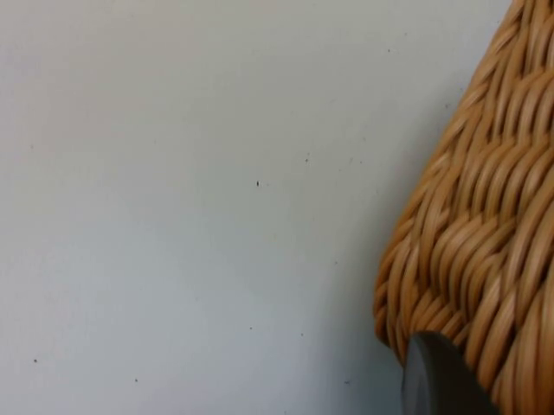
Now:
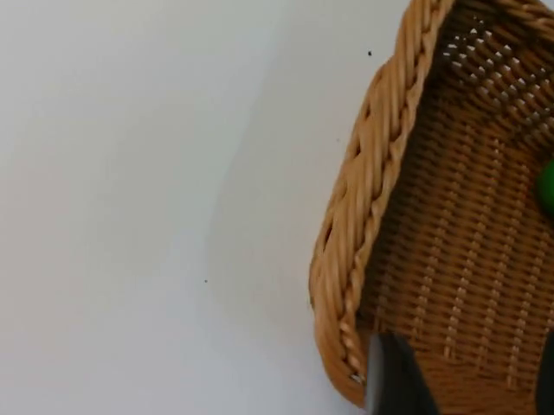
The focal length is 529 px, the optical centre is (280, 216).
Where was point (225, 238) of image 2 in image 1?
[235, 17]
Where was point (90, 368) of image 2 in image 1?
[16, 82]
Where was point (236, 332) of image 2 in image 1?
[206, 134]
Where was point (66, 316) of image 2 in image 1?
out of view
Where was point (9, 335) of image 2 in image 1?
out of view
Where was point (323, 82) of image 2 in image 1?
out of view
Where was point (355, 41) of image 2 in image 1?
out of view
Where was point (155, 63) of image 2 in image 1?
out of view
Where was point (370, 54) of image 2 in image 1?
out of view
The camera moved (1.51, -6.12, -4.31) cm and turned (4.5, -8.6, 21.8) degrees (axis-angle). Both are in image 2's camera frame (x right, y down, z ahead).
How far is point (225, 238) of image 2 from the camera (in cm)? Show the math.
Same point in image 1: (235, 17)
Lens distortion: small
With the camera's turn undone = (235, 17) rotated by (-4.5, 8.6, -21.8) degrees = (252, 79)
Shift in y = 79 - 238 = -159 px
Pixels from centre = 79 - 216 = -137 px
Depth = (focal length * move down - pixels from centre * move ahead) / shift = (529 * (-6.12) - (-137) * (-4.31)) / (-159) = (-3237.48 - 590.47) / (-159) = -3827.95 / (-159) = 24.1 cm
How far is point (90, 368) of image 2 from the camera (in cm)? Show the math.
Same point in image 1: (16, 82)
Lens distortion: small
With the camera's turn undone = (16, 82) rotated by (-4.5, 8.6, -21.8) degrees = (89, 216)
Shift in y = 216 - 368 = -152 px
Pixels from centre = 216 - 216 = 0 px
Depth = (focal length * move down - pixels from centre * move ahead) / shift = (529 * (-6.12) - 0 * (-4.31)) / (-152) = (-3237.48 - 0) / (-152) = -3237.48 / (-152) = 21.3 cm
